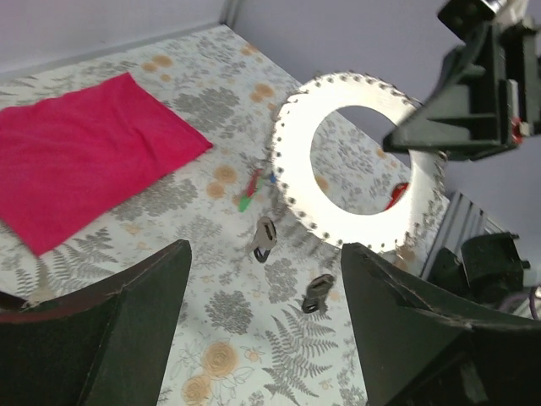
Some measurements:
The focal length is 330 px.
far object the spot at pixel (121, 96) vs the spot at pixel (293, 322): spot at pixel (121, 96)
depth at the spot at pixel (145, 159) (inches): 19.4
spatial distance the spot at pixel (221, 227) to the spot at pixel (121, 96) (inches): 11.1
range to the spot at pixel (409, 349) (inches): 3.1
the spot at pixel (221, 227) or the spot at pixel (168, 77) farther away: spot at pixel (168, 77)
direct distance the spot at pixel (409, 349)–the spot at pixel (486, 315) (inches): 0.8
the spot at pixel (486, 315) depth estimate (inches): 2.7
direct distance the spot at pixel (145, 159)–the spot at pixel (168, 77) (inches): 9.4
